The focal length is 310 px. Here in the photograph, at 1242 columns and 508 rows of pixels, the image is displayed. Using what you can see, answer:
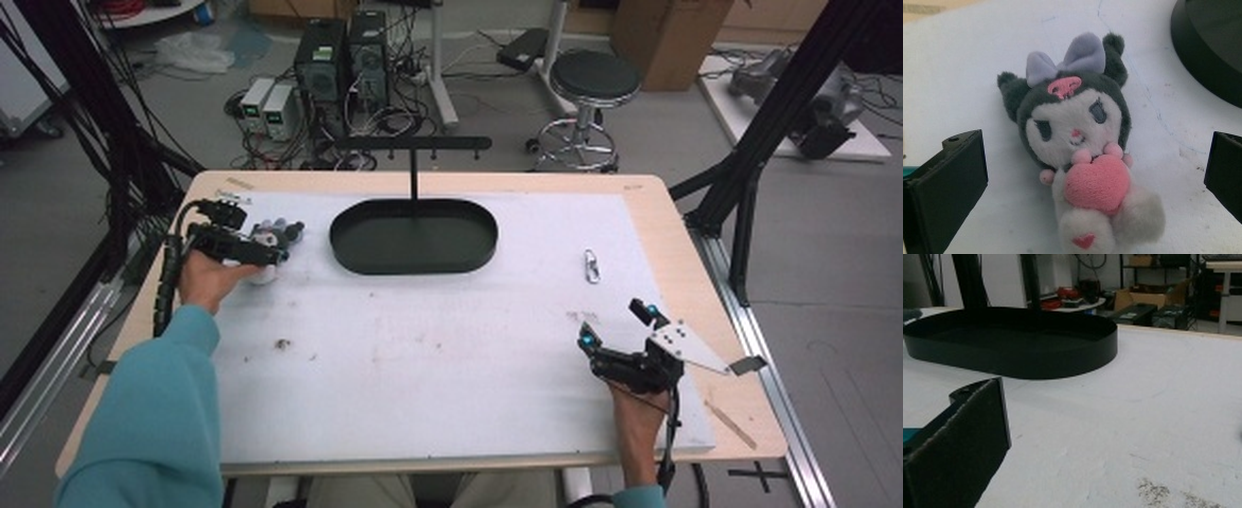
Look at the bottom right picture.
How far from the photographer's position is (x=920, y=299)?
2189 millimetres

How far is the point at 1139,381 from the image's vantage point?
11.82 inches

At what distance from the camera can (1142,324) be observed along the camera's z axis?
1689 millimetres

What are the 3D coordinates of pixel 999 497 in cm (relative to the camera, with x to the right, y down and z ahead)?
(-4.1, 6.7, 18.8)

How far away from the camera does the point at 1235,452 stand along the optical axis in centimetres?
19.3

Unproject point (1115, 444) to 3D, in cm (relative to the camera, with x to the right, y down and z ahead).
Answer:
(3.1, 4.5, 21.8)

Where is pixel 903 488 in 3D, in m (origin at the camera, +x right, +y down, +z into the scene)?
(-0.028, 0.018, 0.058)

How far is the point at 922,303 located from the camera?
2201mm

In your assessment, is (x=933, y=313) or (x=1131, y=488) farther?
(x=933, y=313)

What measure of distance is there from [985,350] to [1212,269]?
1.22 m

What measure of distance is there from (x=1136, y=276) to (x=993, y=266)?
4.843 feet

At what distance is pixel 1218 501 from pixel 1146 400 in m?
0.12

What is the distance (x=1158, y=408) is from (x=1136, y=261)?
10.133 ft

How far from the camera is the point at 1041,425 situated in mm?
250

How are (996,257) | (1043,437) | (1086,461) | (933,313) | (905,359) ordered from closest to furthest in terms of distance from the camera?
1. (1086,461)
2. (1043,437)
3. (905,359)
4. (933,313)
5. (996,257)

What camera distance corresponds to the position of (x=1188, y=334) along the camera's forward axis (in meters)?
0.41

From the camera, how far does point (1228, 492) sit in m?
0.17

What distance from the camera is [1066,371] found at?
32.1 centimetres

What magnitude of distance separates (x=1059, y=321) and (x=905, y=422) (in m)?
0.25

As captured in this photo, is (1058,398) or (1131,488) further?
(1058,398)

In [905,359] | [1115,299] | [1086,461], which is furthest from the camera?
[1115,299]

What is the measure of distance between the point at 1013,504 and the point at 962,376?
20.7 centimetres

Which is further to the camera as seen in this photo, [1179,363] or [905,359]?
[905,359]
